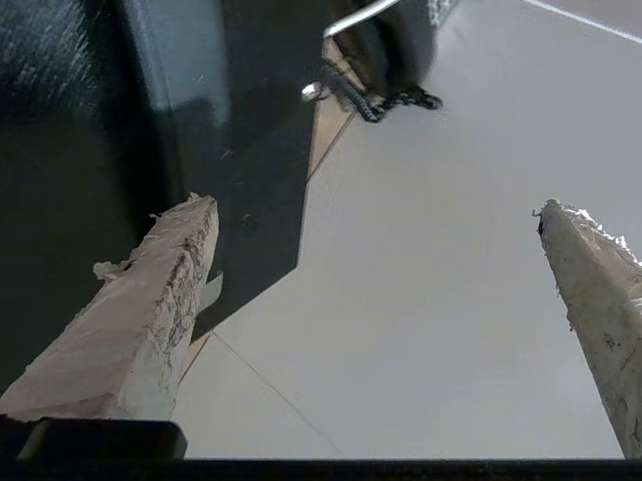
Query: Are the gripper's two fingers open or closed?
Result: Open, spread wide apart.
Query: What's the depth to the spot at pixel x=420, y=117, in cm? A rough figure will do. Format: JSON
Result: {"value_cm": 51}
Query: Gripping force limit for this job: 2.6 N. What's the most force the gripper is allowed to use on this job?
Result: 2.6 N
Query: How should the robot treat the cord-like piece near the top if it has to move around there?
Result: Go slowly and avoid snagging it.
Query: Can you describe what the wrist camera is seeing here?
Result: Two pale, rough-surfaced gripper fingers reach in from the left and right over a smooth, light grey surface. A large dark panel or object fills the upper left, and a dark item with a textured cord-like part sits near the top. No object is held between the fingers.
